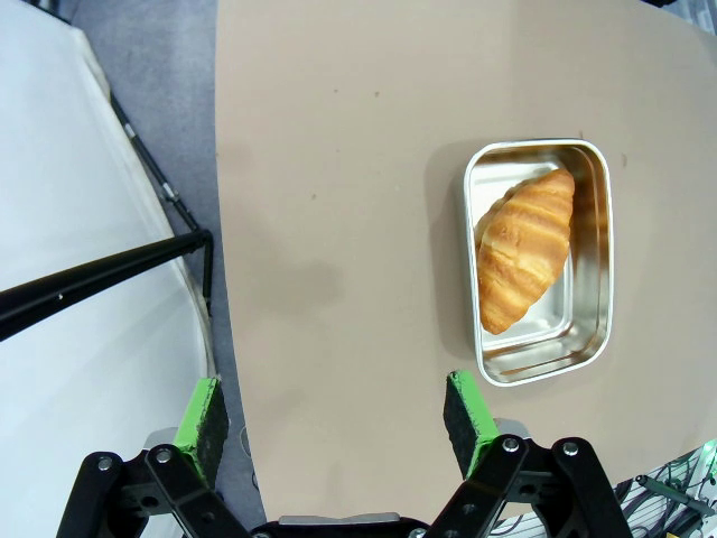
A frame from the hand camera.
Input: The spot at (644, 102) vs the spot at (632, 387), which is nearer the lens?
Output: spot at (644, 102)
Input: The spot at (198, 132) vs the spot at (654, 432), which is nearer the lens?
Output: spot at (654, 432)
Input: Could you estimate how far the spot at (261, 444) is from the camera, in cm? Digits only.
Output: 37.1
Input: How far back from the lens is the spot at (43, 517), in cm? Digits only.
Output: 41.1
